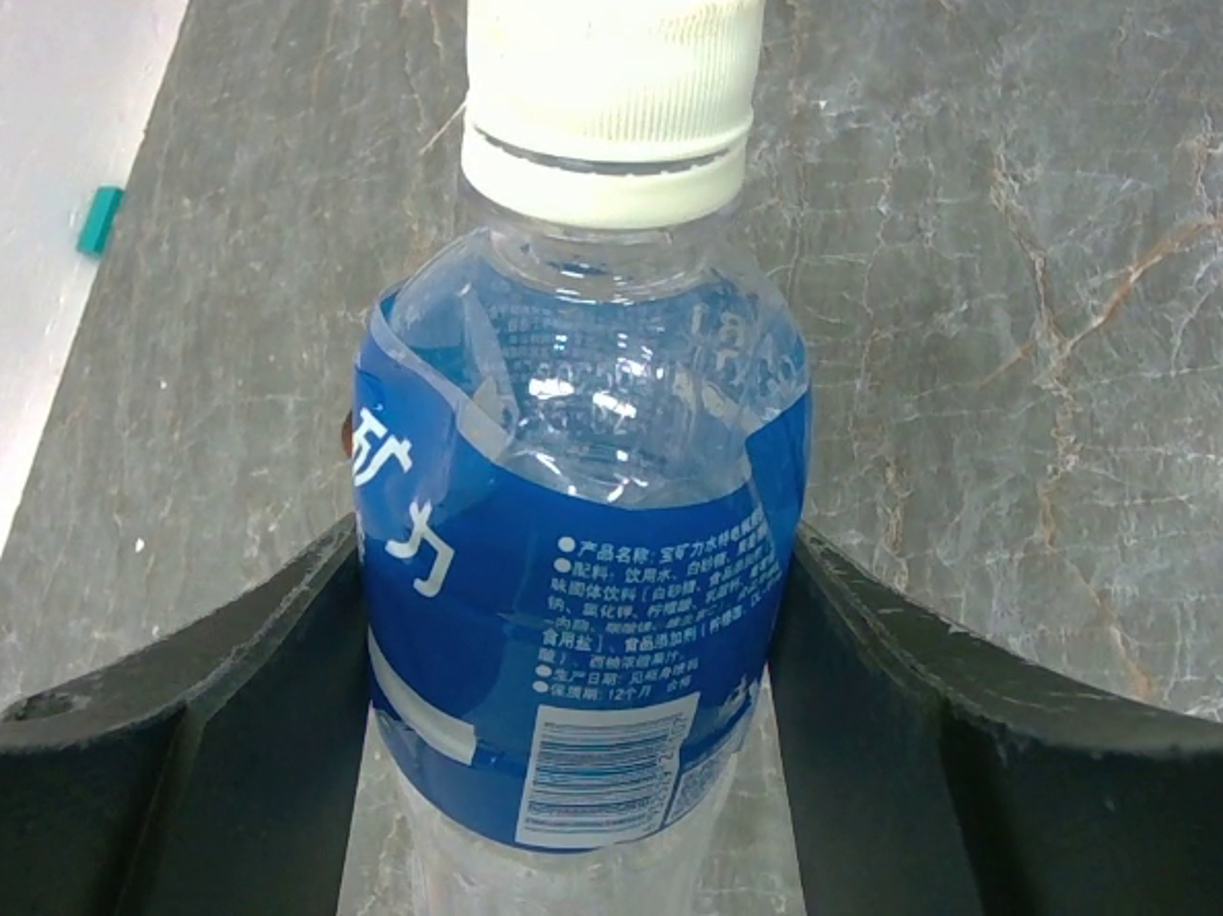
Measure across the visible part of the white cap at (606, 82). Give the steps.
Physical size ~ 2.7 cm
Endpoints: (470, 78), (750, 88)
Size in the image = sqrt((750 - 470)**2 + (88 - 78)**2) = 280 px
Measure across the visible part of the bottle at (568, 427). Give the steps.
Physical size ~ 5.9 cm
Endpoints: (355, 427), (808, 427)
Size in the image = 808 - 355 = 453 px
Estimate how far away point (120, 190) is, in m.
0.628
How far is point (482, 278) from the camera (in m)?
0.102
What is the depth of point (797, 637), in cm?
12.1
